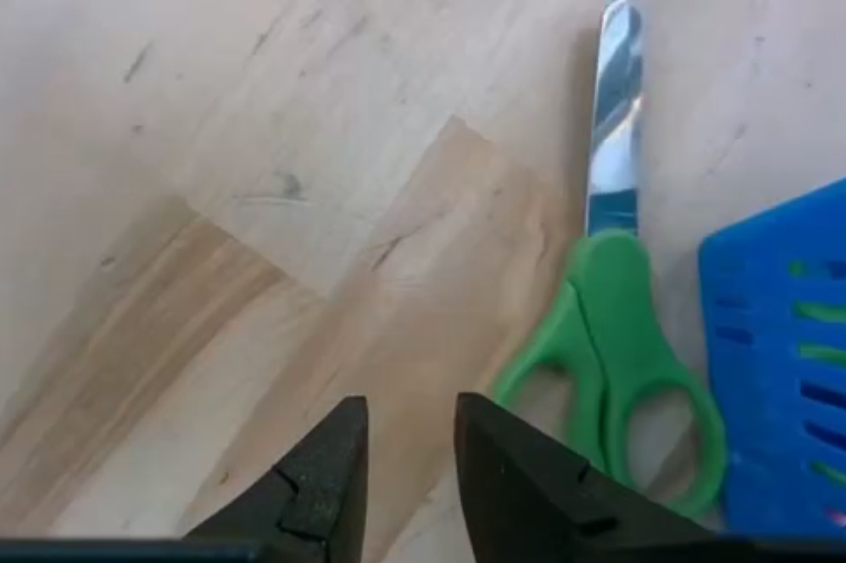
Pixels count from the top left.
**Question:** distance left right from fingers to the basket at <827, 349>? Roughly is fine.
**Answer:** Right 7 cm

